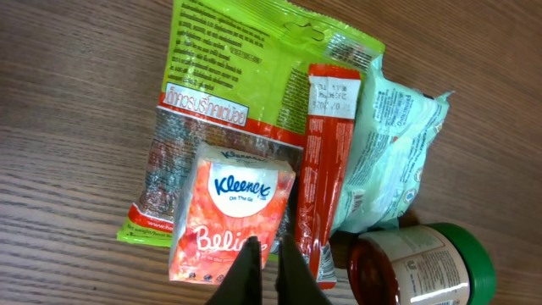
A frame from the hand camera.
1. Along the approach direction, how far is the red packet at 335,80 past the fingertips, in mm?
102
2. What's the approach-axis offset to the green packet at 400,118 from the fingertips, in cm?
9.8
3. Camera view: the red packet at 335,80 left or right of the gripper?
right
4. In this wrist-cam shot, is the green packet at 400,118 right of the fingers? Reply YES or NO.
YES
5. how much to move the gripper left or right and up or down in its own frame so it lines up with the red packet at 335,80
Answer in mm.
40 to the right, then 37 up
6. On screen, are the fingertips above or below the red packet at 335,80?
below
